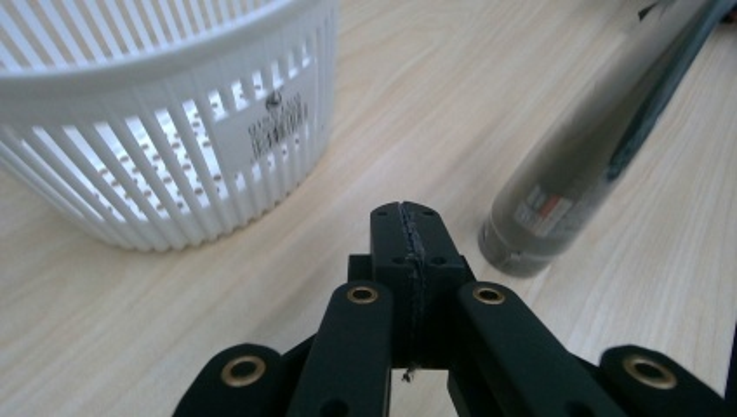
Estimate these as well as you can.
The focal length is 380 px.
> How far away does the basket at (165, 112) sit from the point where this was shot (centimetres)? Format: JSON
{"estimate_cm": 11.4}
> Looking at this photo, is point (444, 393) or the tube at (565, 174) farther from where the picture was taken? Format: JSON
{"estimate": "point (444, 393)"}
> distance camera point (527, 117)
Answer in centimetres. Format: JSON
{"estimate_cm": 25.1}
